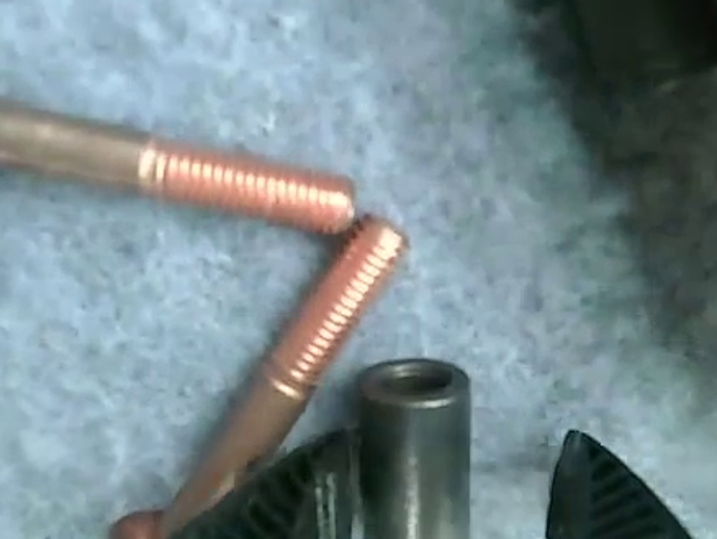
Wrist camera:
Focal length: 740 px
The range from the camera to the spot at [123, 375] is 0.12 m.
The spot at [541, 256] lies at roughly 0.12 m from the camera.
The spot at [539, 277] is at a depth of 0.12 m.
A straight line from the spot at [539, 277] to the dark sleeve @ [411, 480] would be 0.04 m long.
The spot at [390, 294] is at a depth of 0.12 m.
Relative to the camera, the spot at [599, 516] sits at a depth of 0.10 m.
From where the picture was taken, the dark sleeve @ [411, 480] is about 0.11 m away.
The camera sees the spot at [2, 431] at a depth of 0.13 m.
